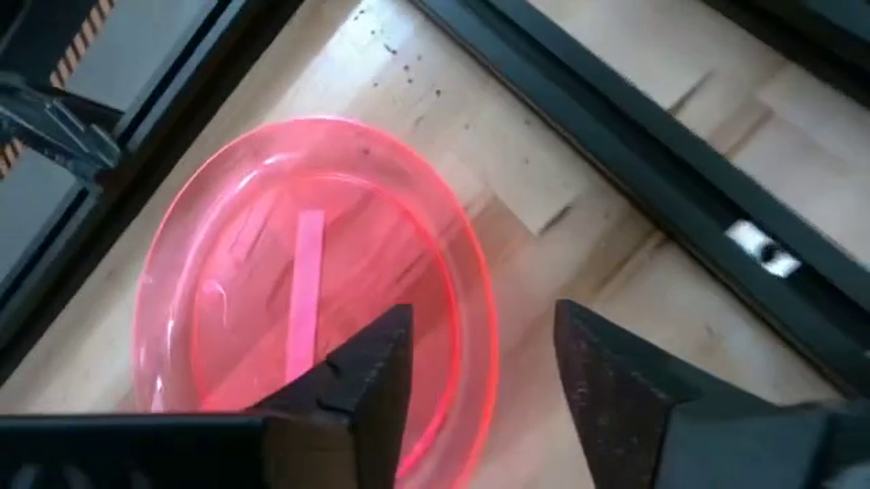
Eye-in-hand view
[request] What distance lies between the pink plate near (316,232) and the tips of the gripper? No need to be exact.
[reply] 91 millimetres from the fingertips.
